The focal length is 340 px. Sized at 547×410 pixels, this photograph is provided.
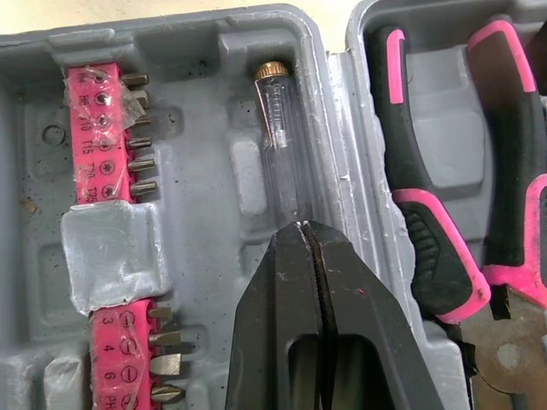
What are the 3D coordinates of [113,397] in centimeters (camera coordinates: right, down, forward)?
(-4.7, 5.6, 9.5)

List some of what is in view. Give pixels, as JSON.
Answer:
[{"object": "clear-handled screwdriver", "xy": [279, 137]}]

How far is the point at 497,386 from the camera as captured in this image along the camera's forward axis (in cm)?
9.9

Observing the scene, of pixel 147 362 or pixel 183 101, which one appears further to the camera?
pixel 183 101

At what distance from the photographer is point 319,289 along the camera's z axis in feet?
0.216

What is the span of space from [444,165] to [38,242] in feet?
0.463

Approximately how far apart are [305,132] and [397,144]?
30mm

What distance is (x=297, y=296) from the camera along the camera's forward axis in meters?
0.062

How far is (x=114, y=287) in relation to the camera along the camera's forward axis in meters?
0.100

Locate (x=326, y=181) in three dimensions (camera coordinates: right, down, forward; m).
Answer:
(0.016, -0.007, 0.105)

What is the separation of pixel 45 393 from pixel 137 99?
9.4 centimetres

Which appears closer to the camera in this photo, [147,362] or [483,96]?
[147,362]

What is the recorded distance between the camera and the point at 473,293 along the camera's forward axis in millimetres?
100

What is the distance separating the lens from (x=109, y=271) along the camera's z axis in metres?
0.101

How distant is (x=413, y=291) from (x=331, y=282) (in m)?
0.053

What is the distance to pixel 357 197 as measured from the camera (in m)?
0.103

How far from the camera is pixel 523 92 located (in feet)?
0.362
